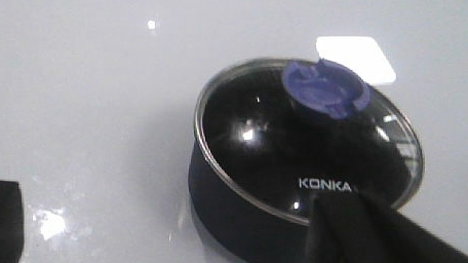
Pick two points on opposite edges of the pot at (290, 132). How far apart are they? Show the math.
Actual span ~ 18.2 cm
Edge pixels: (198, 217), (378, 91)
Apparent span = sqrt((378 - 198)**2 + (217 - 91)**2) = 220 px
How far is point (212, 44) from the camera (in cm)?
59.2
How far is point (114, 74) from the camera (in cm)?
54.1
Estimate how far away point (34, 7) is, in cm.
60.9
